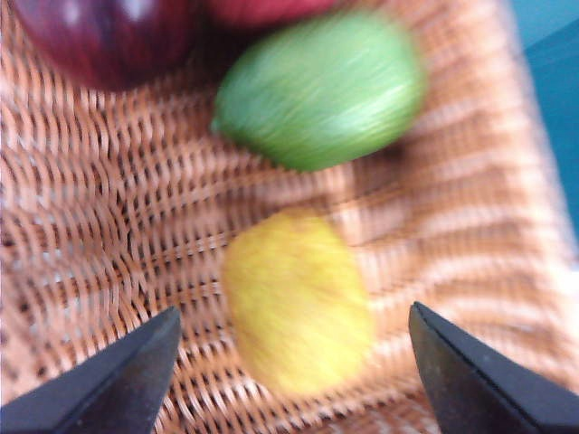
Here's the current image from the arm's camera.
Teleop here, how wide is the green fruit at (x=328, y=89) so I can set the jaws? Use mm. 53mm
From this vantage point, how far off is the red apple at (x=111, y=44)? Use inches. 5.7in
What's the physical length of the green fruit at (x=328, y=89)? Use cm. 8.6cm
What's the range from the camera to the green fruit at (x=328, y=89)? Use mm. 148mm
